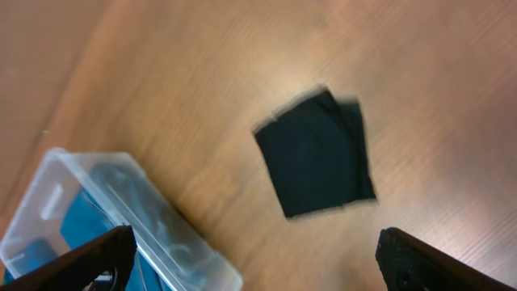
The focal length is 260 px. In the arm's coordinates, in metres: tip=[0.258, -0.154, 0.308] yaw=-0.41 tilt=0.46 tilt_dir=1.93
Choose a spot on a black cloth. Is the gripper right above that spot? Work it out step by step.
Black cloth: at (311, 142)
Going straight down, the gripper lands at: (325, 148)
Error right in the image ≈ -0.021 m
Error up in the image ≈ 0.007 m
Image right, in the arm's axes = (cos(yaw), sin(yaw)) = (cos(-0.41), sin(-0.41)) = (0.917, -0.399)
Image up, in the arm's axes = (-sin(yaw), cos(yaw)) = (0.399, 0.917)
Move = error right × image right + error up × image up = -0.021 × (0.917, -0.399) + 0.007 × (0.399, 0.917) = (-0.016, 0.015) m
Target = tip + move = (0.258, -0.154) + (-0.016, 0.015) = (0.242, -0.139) m
Distance to move = √((-0.016)² + 0.015²) = 0.022 m
Lined up (within 0.02 m)? 0.022 ≥ 0.02, so no
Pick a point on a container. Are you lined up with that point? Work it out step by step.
Container: at (105, 175)
Going straight down, the gripper lands at: (325, 148)
Error right in the image ≈ -0.345 m
Error up in the image ≈ -0.053 m
Image right, in the arm's axes = (cos(yaw), sin(yaw)) = (cos(-0.41), sin(-0.41)) = (0.917, -0.399)
Image up, in the arm's axes = (-sin(yaw), cos(yaw)) = (0.399, 0.917)
Move = error right × image right + error up × image up = -0.345 × (0.917, -0.399) + (-0.053) × (0.399, 0.917) = (-0.338, 0.089) m
Target = tip + move = (0.258, -0.154) + (-0.338, 0.089) = (-0.080, -0.065) m
Distance to move = √((-0.338)² + 0.089²) = 0.350 m
Lined up (within 0.02 m)? 0.350 ≥ 0.02, so no
